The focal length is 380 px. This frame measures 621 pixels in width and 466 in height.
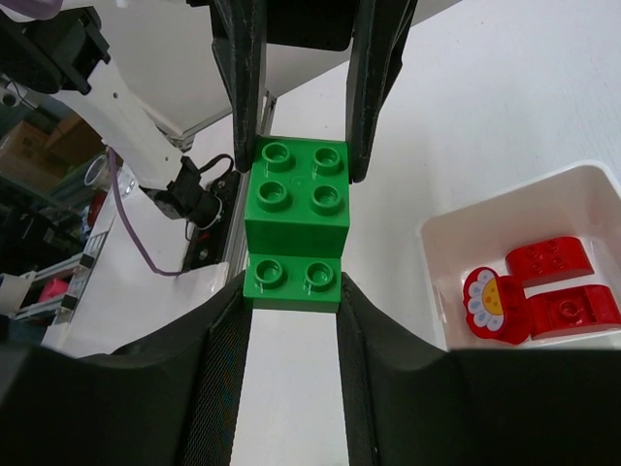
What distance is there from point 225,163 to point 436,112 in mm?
430

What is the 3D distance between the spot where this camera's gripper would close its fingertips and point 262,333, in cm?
37.7

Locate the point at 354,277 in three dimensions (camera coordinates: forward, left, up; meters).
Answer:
(0.460, -0.053, -0.046)

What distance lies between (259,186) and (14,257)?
231.7 cm

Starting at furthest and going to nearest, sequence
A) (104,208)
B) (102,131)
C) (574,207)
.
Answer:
(104,208), (102,131), (574,207)

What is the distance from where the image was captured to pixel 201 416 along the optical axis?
3.04 inches

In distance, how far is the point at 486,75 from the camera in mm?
487

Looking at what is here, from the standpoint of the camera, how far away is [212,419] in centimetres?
8.6

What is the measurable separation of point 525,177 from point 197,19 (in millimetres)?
649

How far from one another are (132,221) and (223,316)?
3.028ft

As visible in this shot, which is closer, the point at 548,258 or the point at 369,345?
the point at 369,345

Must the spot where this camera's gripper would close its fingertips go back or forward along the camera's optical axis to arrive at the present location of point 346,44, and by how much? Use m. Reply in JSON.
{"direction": "forward", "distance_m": 0.024}

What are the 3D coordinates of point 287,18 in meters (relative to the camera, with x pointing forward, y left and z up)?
(0.163, 0.010, 0.095)

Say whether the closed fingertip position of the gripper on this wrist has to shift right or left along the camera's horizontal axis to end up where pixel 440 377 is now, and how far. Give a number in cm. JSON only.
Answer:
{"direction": "right", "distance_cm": 2.0}

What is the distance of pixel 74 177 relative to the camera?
3.973 m

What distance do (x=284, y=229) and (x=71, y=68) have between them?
38.2 cm

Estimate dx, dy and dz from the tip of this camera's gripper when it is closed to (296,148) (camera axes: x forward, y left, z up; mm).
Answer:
(-18, -1, 48)

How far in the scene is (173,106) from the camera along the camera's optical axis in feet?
2.978

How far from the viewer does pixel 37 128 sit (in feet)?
14.073

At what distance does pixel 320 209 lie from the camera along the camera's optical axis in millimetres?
116

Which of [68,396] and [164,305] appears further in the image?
[164,305]

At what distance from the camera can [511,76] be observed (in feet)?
1.521

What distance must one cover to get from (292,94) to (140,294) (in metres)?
0.494

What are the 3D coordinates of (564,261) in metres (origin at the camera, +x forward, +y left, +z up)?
(0.317, -0.214, -0.019)

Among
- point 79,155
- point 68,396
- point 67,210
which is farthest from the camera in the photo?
point 79,155

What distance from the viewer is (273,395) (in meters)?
0.448

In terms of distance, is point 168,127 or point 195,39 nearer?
point 195,39
